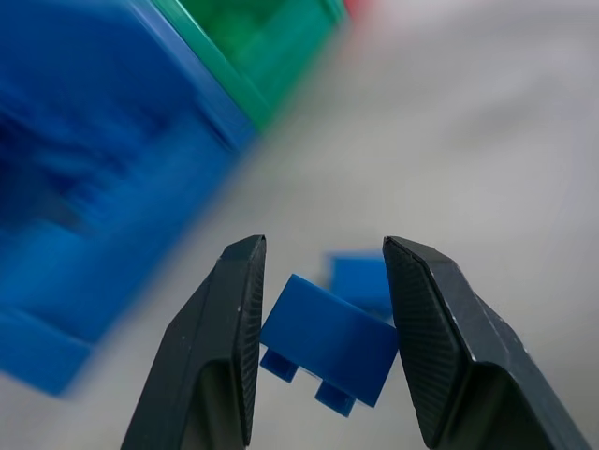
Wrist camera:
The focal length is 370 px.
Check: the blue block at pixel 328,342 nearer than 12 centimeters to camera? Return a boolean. True
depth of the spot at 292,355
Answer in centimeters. Approximately 9.0 centimeters.
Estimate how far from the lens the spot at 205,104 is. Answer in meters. Approximately 0.160 meters.
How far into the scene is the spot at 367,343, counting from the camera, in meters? Approximately 0.090 meters.
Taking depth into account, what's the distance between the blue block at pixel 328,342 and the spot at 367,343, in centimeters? Approximately 0.9 centimeters.
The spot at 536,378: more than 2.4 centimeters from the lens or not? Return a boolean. True
